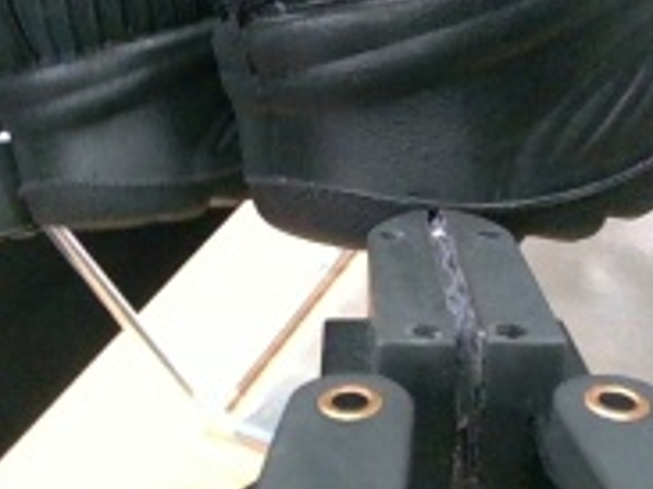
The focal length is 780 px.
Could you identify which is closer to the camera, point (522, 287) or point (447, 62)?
point (522, 287)

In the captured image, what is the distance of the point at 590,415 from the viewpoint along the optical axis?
0.066 meters

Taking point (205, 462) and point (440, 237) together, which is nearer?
point (440, 237)

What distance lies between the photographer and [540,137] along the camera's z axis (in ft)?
0.429

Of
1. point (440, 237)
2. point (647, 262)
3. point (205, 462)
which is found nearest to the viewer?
point (440, 237)

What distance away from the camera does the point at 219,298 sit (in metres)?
0.570

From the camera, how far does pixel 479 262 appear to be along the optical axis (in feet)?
0.306

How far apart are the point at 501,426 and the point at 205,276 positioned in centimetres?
53.9

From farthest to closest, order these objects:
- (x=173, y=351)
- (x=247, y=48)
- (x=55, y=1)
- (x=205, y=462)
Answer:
(x=173, y=351) → (x=205, y=462) → (x=55, y=1) → (x=247, y=48)

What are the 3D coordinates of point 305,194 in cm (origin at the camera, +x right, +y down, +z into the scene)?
(-0.4, -1.0, 15.1)

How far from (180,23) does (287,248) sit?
1.325 ft

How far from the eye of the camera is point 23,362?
1.348m

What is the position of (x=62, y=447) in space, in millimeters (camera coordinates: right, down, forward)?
(-175, 135, 526)

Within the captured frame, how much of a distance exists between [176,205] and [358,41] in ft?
0.245

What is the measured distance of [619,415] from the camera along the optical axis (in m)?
0.066

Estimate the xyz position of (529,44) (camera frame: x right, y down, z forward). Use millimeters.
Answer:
(33, -32, 123)

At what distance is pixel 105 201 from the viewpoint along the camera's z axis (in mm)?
186

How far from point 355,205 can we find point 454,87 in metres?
0.030

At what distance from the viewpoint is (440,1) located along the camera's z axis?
0.401ft

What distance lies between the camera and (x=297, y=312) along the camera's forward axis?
1.669ft

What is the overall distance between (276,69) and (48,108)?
0.224 ft

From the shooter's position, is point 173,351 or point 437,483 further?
point 173,351
